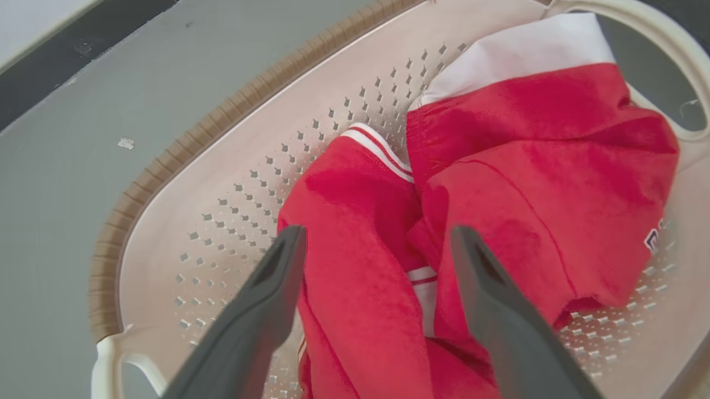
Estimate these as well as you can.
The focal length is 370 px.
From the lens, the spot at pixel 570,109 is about 18.1 centimetres away.
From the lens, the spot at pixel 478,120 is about 21.5 centimetres away.
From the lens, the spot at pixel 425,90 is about 24.9 centimetres away.
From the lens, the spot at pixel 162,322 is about 18.0 centimetres away.
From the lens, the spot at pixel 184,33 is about 37.4 centimetres away.
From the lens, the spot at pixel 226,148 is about 18.6 centimetres away.
